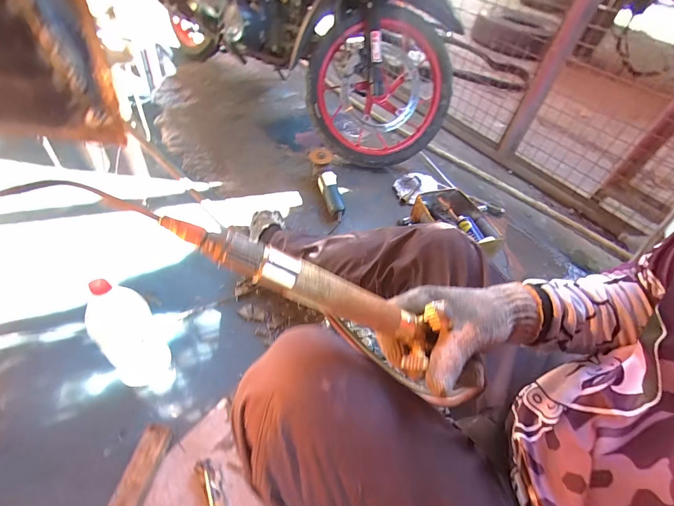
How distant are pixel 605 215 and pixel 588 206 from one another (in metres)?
0.065

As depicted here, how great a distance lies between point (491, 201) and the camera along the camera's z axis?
131.5 cm

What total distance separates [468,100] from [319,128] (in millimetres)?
794

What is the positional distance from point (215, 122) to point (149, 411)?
1.208 m

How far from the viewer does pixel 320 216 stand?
3.738 feet

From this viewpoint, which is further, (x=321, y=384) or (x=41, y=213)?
(x=41, y=213)

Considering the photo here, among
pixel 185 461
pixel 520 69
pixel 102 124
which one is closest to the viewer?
pixel 102 124

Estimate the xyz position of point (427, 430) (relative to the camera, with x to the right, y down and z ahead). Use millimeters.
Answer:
(78, 153, 291)

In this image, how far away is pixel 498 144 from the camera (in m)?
1.560

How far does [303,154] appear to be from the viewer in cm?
136.8

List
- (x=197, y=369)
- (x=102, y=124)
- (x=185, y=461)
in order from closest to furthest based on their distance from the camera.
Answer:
(x=102, y=124) < (x=185, y=461) < (x=197, y=369)

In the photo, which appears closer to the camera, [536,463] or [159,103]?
[536,463]

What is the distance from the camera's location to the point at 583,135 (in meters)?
1.313

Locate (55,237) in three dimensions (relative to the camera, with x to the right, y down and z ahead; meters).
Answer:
(-0.837, -0.046, 1.006)

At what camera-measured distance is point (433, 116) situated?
1345mm

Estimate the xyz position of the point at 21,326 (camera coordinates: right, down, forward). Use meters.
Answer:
(-0.719, 0.168, 0.770)

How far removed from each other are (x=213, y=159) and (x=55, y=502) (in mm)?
1042

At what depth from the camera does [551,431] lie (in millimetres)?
332

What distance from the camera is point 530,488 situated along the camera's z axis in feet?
1.018

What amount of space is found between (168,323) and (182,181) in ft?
1.970

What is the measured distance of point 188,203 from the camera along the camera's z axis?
3.619 feet

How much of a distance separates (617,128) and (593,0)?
438 millimetres

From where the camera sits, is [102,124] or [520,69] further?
[520,69]
